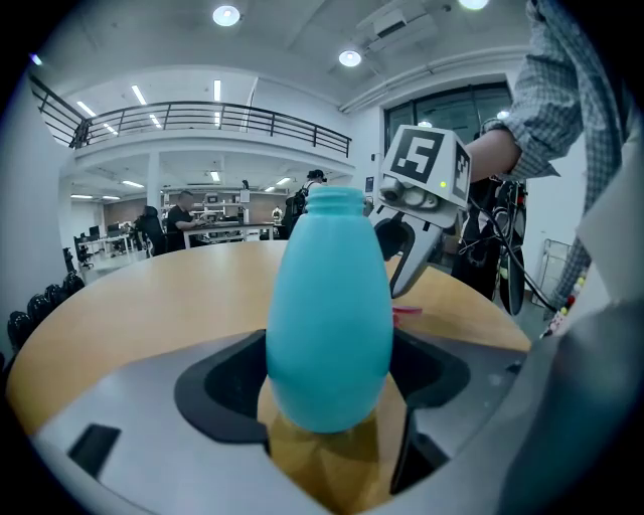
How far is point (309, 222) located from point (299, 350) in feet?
0.218

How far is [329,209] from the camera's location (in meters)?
0.081

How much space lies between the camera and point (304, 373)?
0.068m

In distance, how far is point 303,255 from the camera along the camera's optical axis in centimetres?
7.5

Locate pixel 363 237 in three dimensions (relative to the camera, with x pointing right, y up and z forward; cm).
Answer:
(2.1, 1.0, 7.7)

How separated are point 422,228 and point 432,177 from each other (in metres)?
0.053

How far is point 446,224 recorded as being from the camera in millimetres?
123

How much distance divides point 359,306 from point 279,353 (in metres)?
0.051

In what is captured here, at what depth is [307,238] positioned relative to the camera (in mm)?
77

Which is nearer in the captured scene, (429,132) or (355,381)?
(355,381)

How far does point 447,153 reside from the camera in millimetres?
98

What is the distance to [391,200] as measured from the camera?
0.163 meters

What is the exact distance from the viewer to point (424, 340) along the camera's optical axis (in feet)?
0.222

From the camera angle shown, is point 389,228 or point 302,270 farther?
point 389,228

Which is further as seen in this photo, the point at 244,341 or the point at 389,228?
the point at 389,228

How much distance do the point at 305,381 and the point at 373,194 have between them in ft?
14.393

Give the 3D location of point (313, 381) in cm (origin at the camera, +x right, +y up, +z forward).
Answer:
(-0.6, -6.6, 6.7)

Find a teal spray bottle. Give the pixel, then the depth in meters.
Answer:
(329, 312), 0.068 meters
